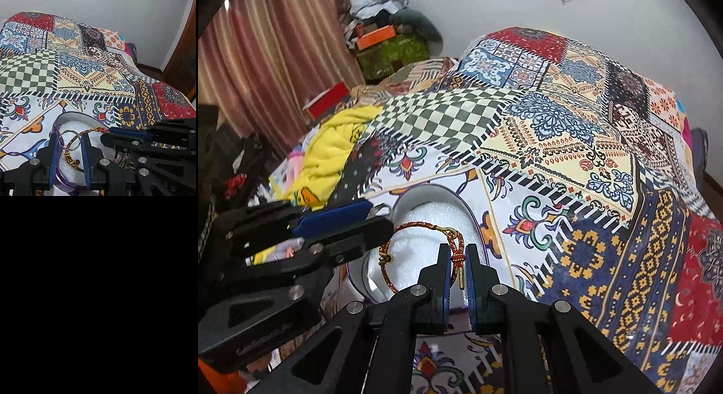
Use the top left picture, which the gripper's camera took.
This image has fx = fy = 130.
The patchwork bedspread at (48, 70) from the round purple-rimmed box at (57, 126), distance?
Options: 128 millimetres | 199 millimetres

128 millimetres

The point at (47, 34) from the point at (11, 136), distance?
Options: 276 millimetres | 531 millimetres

531 millimetres

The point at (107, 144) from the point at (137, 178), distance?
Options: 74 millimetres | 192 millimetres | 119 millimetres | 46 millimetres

74 millimetres

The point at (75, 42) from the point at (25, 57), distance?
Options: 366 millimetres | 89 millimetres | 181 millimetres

366 millimetres

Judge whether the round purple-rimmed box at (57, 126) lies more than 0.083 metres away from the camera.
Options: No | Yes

Yes

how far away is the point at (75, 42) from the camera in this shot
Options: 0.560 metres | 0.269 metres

0.560 metres

